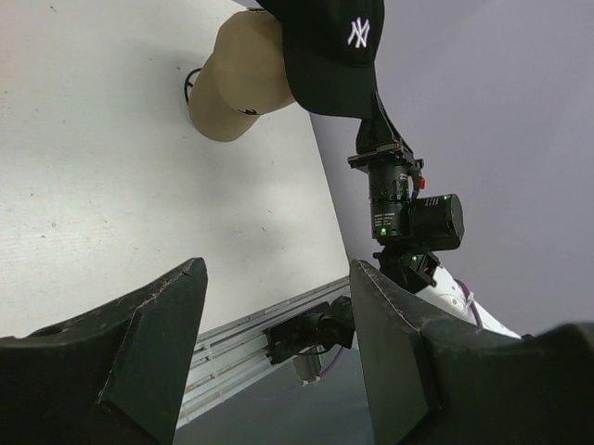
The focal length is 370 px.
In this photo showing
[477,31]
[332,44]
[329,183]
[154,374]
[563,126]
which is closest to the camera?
[154,374]

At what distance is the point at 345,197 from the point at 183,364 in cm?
89.3

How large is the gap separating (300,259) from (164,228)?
328 millimetres

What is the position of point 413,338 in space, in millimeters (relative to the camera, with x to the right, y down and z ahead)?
(24, 22, 71)

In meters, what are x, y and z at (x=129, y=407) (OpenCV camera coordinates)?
(-0.036, 0.041, 0.081)

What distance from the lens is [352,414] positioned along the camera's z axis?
829 millimetres

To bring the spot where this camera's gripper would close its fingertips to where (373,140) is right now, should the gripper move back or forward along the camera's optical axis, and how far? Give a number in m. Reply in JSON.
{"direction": "forward", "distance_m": 0.360}

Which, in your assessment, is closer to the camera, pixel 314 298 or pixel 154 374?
pixel 154 374

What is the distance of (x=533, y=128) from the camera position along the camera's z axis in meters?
0.70

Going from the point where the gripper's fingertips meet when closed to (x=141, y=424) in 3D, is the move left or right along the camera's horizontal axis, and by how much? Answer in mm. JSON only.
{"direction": "left", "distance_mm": 31}

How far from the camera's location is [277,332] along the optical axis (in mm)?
705

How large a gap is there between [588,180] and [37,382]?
0.84 metres

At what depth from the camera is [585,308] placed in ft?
2.23

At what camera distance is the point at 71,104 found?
0.52 metres

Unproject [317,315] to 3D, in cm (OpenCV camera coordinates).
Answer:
(5.4, 17.5, 71.3)

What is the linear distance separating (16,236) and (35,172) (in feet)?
0.29

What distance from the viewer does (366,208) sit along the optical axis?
0.95 metres

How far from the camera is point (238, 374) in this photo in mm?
631

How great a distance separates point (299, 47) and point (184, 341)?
457mm

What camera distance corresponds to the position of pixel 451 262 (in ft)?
2.71

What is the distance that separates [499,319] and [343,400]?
1.260 feet

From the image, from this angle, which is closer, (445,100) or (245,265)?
(245,265)

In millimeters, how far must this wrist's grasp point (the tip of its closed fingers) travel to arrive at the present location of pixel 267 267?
592

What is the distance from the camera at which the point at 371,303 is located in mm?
107

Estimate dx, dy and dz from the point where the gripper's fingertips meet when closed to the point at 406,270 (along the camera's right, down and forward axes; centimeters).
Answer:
(16.7, 4.5, 35.8)

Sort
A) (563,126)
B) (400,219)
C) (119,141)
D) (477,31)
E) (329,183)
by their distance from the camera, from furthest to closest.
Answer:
(329,183) > (477,31) > (563,126) > (119,141) > (400,219)

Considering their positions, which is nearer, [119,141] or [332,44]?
[332,44]
